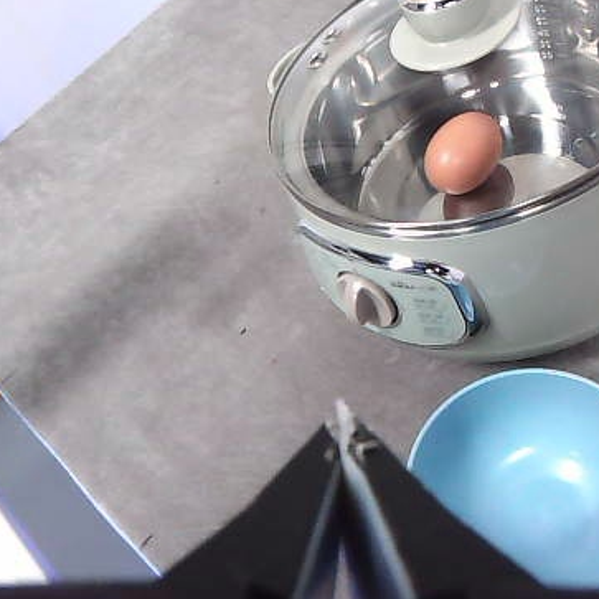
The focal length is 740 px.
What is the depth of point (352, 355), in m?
0.50
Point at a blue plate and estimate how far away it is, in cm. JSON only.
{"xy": [538, 456], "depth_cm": 39.5}
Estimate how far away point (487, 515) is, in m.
0.39
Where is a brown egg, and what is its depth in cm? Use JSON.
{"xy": [461, 154], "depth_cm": 45.5}
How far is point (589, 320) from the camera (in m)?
0.40
